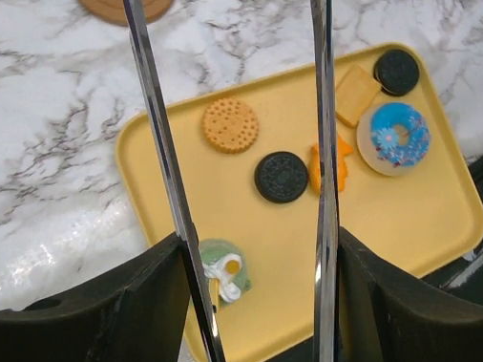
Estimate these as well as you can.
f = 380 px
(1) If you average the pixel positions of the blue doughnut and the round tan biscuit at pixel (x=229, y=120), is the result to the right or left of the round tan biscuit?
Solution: Right.
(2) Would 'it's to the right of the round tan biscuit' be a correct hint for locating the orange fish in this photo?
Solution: Yes.
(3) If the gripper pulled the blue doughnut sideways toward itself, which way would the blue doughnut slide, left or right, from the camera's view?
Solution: Left.
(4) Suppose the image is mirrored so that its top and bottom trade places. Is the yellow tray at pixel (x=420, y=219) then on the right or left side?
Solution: Right.
